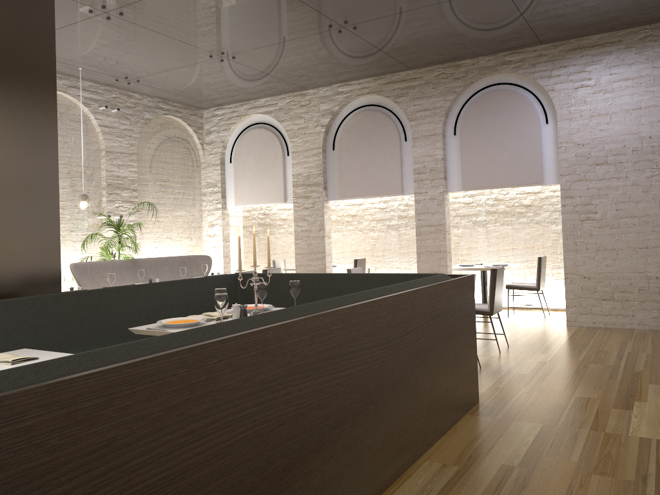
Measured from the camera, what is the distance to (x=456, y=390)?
12.9 feet

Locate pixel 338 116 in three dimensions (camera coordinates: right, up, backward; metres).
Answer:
(0.15, 1.82, -9.67)

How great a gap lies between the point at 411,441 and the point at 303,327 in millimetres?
1342

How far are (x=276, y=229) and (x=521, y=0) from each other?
7039 mm

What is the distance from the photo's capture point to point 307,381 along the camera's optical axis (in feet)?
7.69

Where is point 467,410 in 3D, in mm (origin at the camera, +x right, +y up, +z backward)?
(999, -1355, -4144)

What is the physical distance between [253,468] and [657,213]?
6.86 meters

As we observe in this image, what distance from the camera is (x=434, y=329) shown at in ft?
11.9

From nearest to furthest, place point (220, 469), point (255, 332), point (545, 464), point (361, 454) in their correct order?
point (220, 469), point (255, 332), point (361, 454), point (545, 464)

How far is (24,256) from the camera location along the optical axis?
13.3ft

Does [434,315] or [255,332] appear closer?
[255,332]

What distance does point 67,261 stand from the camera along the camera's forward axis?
8283 mm

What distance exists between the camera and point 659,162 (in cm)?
718

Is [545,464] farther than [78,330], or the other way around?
[78,330]

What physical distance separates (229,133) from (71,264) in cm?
439

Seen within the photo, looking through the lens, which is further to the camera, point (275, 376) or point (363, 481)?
point (363, 481)

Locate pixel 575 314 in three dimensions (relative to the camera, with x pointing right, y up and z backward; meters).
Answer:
(3.29, -1.22, -7.67)

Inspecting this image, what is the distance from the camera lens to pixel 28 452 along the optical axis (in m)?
1.32

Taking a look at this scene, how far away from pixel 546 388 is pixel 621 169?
3.94 metres

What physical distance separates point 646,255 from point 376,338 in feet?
18.9

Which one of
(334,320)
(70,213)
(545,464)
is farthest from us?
(70,213)

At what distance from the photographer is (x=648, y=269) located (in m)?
7.23

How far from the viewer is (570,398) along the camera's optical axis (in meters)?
4.40
